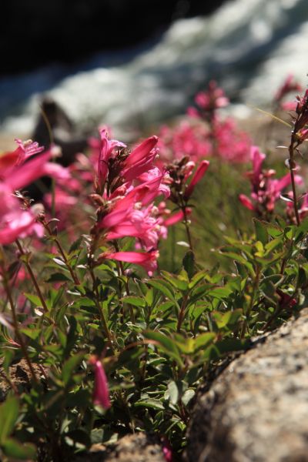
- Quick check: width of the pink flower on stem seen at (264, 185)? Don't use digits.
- two inches
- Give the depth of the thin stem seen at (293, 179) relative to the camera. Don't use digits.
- twenty-two inches
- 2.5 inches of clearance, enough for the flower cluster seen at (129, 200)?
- yes
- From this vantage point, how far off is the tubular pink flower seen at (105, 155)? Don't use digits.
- twenty inches
